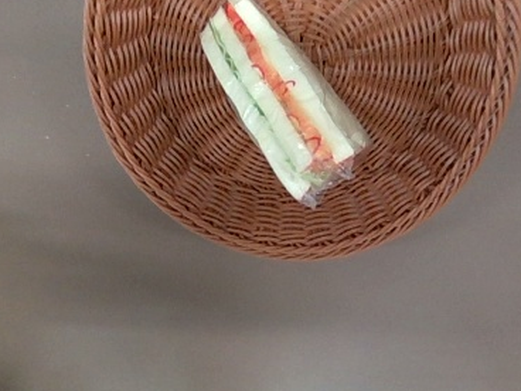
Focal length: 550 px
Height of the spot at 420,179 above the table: 37 millimeters.
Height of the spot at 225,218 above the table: 39 millimeters.
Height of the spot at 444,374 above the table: 0 millimeters.
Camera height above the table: 438 millimeters.
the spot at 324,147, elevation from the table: 121 millimeters.
